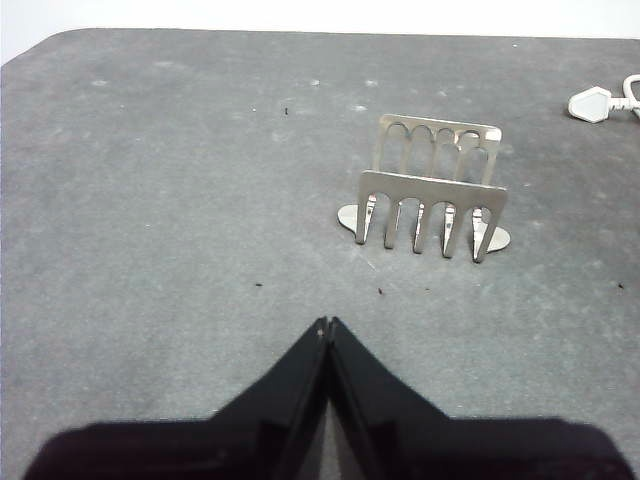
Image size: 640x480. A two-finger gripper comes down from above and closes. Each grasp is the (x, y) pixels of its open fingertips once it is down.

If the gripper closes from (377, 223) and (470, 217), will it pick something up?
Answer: No

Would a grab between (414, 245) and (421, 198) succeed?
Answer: Yes

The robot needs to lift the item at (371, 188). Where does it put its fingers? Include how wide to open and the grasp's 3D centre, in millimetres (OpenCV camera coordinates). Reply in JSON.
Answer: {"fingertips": [[407, 234], [412, 204]], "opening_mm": 32, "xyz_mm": [52, -14, 282]}

